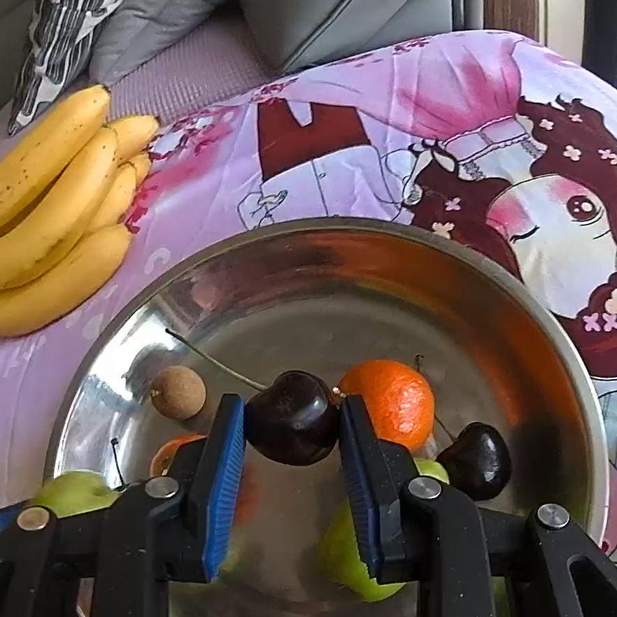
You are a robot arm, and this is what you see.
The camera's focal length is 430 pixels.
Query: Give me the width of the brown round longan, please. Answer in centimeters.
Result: 3
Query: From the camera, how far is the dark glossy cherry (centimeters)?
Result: 11
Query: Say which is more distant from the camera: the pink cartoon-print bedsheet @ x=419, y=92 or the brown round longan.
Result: pink cartoon-print bedsheet
